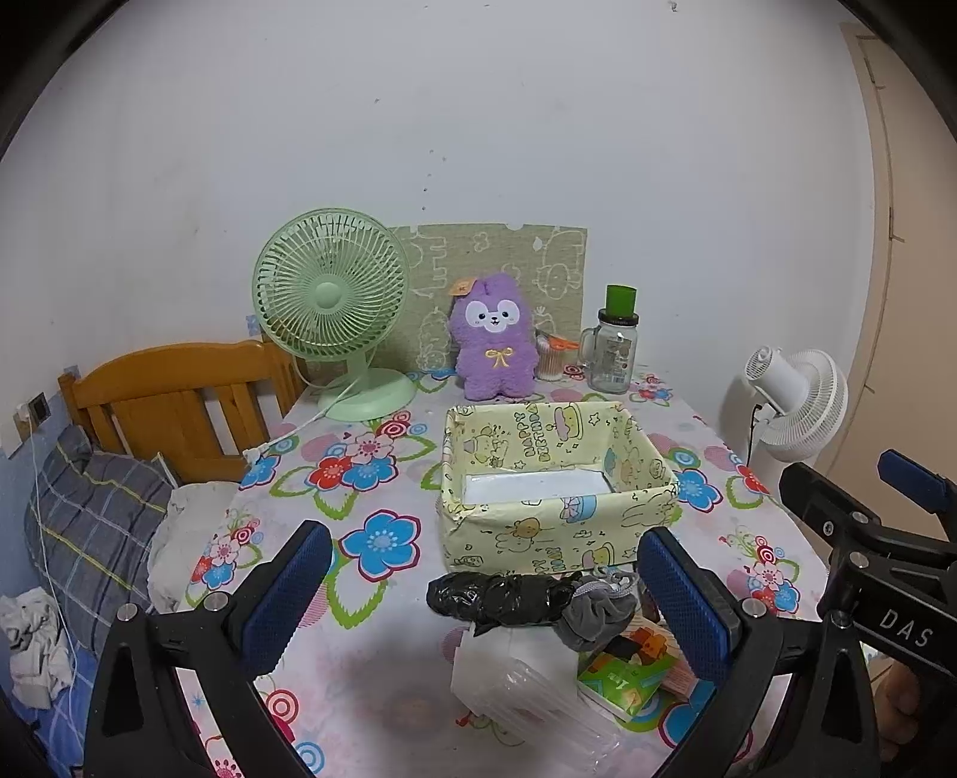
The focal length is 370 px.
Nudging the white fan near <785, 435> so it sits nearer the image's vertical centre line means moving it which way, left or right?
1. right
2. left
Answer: 2. left
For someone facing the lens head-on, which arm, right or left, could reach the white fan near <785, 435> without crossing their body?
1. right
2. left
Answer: 2. left
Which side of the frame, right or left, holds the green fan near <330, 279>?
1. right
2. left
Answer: 2. left
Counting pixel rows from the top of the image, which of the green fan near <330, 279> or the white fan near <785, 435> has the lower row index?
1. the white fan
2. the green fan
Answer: 2. the green fan
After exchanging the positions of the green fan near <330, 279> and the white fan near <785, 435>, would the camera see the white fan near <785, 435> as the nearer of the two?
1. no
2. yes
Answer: 2. yes
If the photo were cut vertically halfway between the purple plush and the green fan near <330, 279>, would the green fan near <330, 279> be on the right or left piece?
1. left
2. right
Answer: 1. left
